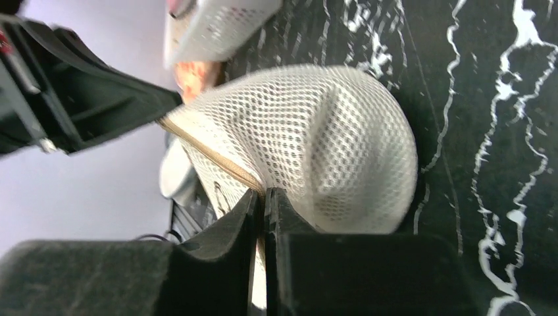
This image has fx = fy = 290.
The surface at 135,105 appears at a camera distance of 230 mm.
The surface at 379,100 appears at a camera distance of 187 mm.
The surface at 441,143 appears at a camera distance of 186 mm.
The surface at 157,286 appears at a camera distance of 30 mm.
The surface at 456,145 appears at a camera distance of 178 mm.
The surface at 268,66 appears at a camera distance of 394 mm.
